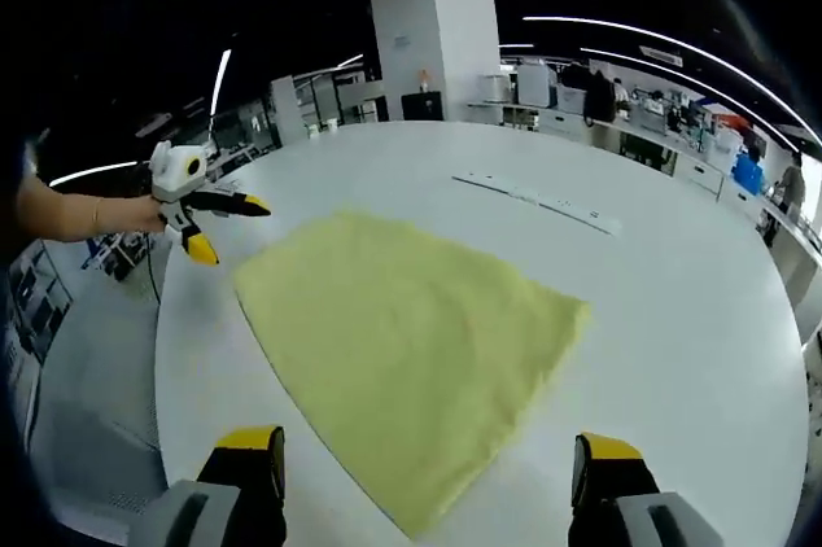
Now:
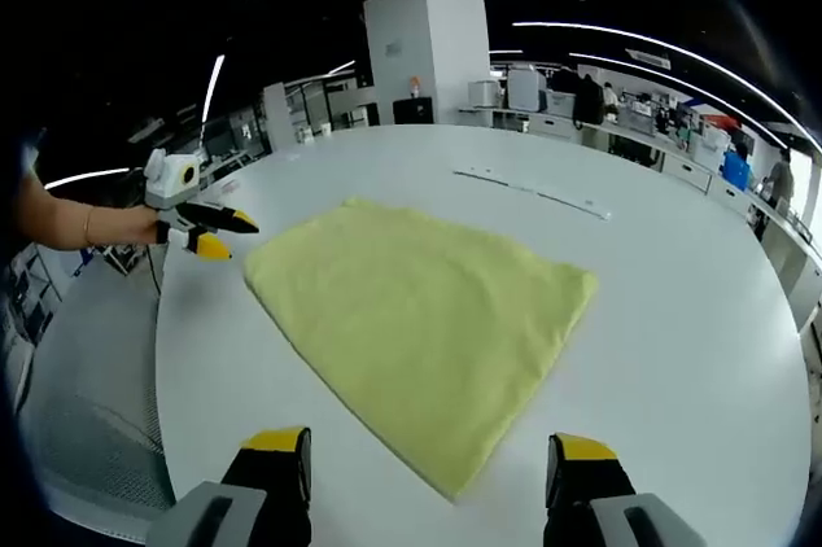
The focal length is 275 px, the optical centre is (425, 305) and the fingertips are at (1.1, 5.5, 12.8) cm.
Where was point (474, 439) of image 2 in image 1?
[440, 484]
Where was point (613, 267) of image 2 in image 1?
[613, 295]
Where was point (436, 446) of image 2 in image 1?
[401, 487]
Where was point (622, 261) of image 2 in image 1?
[624, 286]
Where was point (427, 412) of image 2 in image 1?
[396, 453]
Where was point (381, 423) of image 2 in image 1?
[350, 458]
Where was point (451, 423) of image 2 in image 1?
[419, 465]
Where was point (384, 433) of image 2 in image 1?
[352, 469]
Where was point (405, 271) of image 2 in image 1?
[388, 295]
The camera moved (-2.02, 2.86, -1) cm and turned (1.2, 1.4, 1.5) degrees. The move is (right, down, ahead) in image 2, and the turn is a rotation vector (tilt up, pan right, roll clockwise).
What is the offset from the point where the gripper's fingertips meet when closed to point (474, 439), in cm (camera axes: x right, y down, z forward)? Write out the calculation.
In image 1: (440, 484)
Lens distortion: too large to triangulate
Estimated depth ~ 14.1 cm
Right of the camera ~ 2.8 cm
Down from the camera ~ 7.6 cm
From the fingertips = (right, down, depth) - fingertips = (2.8, 7.6, 14.1) - (1.1, 5.5, 12.8) = (1.7, 2.1, 1.3) cm
Between the fingers? no
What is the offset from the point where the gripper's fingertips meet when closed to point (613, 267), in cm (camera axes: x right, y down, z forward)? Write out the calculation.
In image 1: (613, 295)
Lens distortion: too large to triangulate
Estimated depth ~ 23.8 cm
Right of the camera ~ 19.8 cm
Down from the camera ~ -4.0 cm
From the fingertips = (right, down, depth) - fingertips = (19.8, -4.0, 23.8) - (1.1, 5.5, 12.8) = (18.7, -9.5, 11.0) cm
Between the fingers? no
